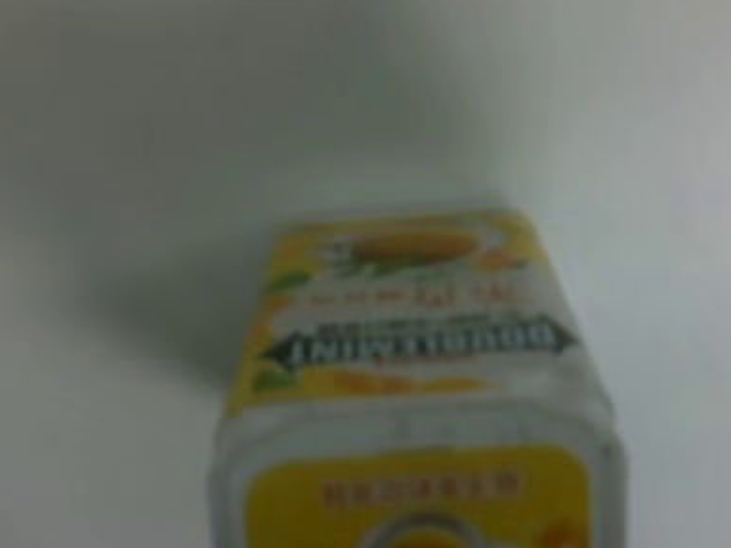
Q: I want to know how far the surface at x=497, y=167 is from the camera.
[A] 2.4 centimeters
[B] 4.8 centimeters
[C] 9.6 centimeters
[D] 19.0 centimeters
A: D
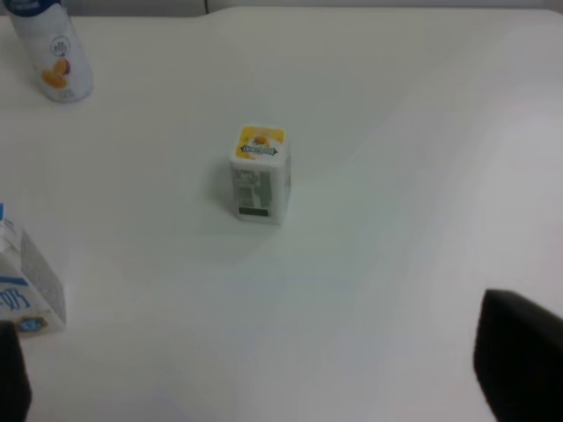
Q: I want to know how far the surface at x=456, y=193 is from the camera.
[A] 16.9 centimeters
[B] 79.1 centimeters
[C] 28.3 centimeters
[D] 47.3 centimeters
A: D
